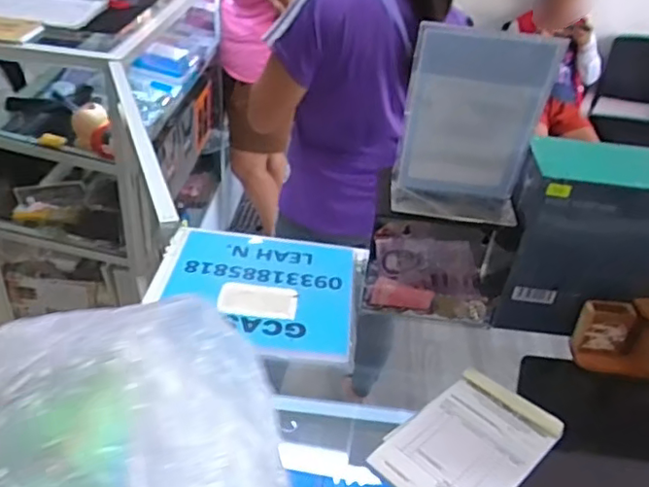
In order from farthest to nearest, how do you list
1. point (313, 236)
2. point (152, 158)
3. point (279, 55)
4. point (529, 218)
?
point (313, 236), point (279, 55), point (152, 158), point (529, 218)

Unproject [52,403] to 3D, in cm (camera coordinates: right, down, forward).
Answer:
(-9.8, 5.8, 22.0)

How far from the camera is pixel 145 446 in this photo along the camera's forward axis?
0.697 ft

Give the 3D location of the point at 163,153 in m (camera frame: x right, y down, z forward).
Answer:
(-0.409, -0.230, 1.569)

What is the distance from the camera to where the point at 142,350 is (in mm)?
219

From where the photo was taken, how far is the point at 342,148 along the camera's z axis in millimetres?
1183

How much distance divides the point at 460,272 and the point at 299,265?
19.1 cm

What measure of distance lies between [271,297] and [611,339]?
14.47 inches

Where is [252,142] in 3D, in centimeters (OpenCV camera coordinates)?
(-24.0, -33.6, 203.9)

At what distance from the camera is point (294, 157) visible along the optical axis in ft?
4.25

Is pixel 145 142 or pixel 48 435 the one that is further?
pixel 145 142

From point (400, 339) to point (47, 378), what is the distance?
6.184 feet

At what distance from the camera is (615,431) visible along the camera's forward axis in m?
0.74

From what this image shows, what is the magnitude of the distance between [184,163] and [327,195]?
64.4 cm

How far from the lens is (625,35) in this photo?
2370 mm

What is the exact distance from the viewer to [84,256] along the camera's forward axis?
1.51 m

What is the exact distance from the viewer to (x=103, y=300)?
1.58m

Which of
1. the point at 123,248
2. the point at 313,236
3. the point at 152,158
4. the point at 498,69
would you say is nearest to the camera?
the point at 498,69

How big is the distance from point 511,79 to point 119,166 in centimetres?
98.2

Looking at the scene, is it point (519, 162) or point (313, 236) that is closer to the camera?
point (519, 162)

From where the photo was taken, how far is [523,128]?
0.56 meters

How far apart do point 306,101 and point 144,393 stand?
100.1 cm

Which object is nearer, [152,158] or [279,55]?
[152,158]
